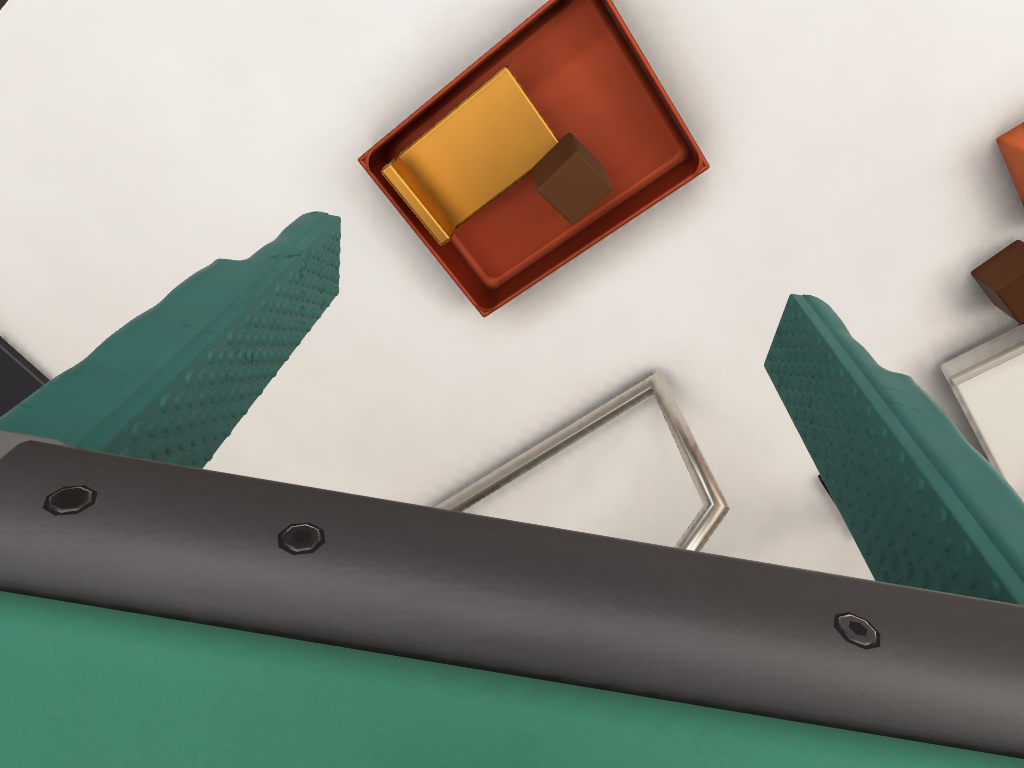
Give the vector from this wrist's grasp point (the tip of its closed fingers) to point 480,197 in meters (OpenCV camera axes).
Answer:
(-0.032, -0.080, 0.195)

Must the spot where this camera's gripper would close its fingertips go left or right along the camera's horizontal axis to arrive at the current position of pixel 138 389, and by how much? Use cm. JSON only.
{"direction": "left", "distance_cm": 7.3}

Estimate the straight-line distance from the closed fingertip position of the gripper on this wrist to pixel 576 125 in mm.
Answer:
250

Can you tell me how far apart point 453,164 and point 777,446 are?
310 mm

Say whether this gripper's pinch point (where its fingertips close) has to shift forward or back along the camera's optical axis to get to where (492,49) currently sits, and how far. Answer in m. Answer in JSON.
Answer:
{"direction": "forward", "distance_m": 0.163}

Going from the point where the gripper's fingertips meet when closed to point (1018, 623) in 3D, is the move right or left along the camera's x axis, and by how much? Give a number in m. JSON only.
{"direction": "right", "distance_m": 0.042}

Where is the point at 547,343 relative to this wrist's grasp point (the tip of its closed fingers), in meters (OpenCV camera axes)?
(0.011, -0.002, 0.287)

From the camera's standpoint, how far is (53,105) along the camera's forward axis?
44.0cm

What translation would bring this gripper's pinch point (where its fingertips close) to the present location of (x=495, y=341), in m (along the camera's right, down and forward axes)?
(-0.025, -0.003, 0.289)

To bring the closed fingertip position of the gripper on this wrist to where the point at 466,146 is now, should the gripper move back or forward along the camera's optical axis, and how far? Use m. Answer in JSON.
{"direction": "forward", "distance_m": 0.182}

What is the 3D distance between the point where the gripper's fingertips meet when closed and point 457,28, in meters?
0.267

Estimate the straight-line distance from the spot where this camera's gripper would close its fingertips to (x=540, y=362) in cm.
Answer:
29.5

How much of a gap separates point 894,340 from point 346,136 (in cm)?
38.1

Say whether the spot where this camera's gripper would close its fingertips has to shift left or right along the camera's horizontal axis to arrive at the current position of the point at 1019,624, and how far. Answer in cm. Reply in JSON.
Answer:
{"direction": "right", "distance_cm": 4.3}

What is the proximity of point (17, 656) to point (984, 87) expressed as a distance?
494 mm

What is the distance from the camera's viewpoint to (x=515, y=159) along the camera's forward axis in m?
0.390

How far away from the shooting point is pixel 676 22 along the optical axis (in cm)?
39.2

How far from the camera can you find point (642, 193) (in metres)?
0.425

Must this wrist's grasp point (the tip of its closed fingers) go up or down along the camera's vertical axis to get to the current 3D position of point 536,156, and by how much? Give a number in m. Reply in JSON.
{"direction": "up", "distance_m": 0.099}

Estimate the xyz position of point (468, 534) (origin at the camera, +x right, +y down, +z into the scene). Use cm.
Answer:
(-0.5, 1.6, 7.7)
